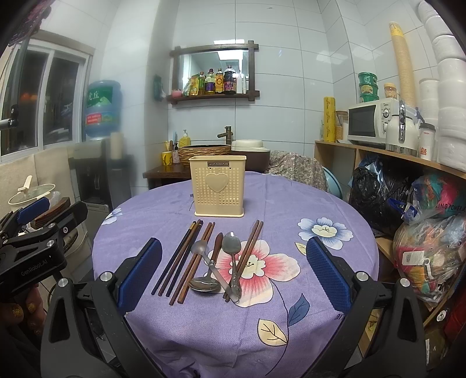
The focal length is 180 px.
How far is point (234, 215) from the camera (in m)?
0.47
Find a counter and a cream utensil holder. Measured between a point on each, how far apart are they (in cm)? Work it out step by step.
Counter: at (306, 203), depth ≈ 54.0 cm
Cream utensil holder: at (218, 186), depth ≈ 44.5 cm
Gap across the image ≈ 27.7 cm
Depth gap = 54.0 − 44.5 = 9.5 cm
Total distance = √(gap across the image² + depth gap²) = √(27.7² + 9.5²) = 29.3 cm
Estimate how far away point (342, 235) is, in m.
0.35
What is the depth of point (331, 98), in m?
1.09
